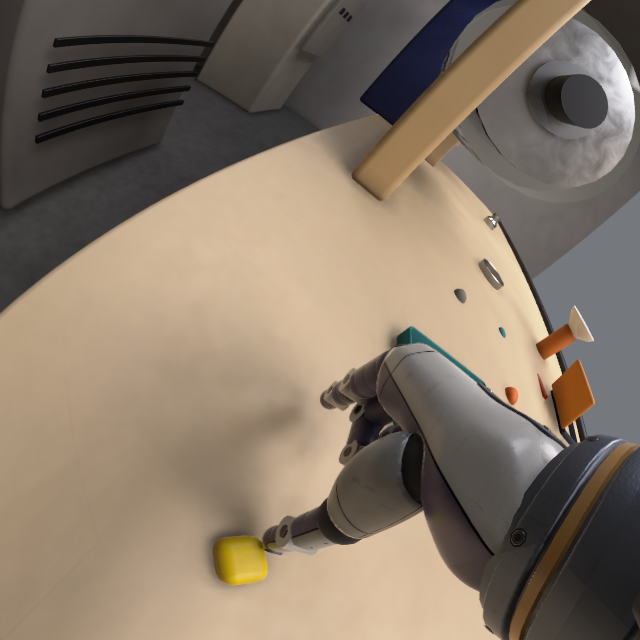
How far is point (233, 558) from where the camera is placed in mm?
131

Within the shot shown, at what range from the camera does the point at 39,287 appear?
0.496 feet

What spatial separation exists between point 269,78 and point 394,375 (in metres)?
3.208

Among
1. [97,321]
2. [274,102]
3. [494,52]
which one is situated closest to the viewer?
[97,321]

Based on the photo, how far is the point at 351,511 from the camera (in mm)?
96

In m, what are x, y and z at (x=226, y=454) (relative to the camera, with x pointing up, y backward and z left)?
(-0.079, -0.176, 0.055)

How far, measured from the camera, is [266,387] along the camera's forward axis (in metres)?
0.219

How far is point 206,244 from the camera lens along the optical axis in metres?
0.258

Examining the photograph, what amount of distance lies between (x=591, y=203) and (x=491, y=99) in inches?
163.05

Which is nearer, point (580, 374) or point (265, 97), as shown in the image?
point (580, 374)

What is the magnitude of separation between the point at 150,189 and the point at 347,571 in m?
1.740

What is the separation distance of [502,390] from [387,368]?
1.401 feet

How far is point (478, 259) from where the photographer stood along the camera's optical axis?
816 mm

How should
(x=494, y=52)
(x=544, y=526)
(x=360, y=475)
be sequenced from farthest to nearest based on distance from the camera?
(x=494, y=52)
(x=360, y=475)
(x=544, y=526)

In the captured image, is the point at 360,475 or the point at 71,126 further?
the point at 71,126

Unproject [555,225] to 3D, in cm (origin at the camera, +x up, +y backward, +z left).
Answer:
(123.6, -339.3, -307.9)

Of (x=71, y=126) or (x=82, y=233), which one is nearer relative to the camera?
(x=71, y=126)

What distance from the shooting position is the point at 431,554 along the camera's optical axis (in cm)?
21.2

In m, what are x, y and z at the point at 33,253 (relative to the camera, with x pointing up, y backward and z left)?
(0.251, -0.884, 1.079)

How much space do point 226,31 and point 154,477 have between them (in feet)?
11.500

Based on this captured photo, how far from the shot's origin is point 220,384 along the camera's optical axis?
0.655 feet

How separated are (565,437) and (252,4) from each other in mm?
3574

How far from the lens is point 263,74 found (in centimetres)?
237.2
